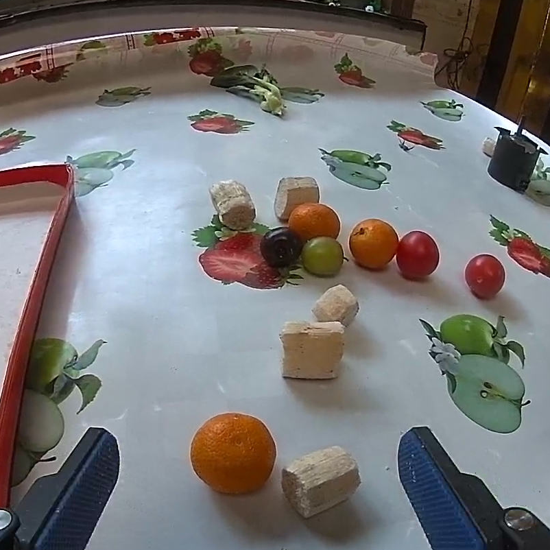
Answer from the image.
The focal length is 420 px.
Determine whether the orange @ (230, 446) is wider than 0.9 in.
[1] No
[2] Yes
[2] Yes
Say the depth of the tomato @ (485, 273).
[1] 16.4 in
[2] 10.7 in
[3] 7.0 in
[4] 25.3 in
[2] 10.7 in
Depth of the orange @ (230, 446) from the viewer?
[1] 6.4 in
[2] 13.7 in
[3] 29.2 in
[4] 62.3 in
[1] 6.4 in
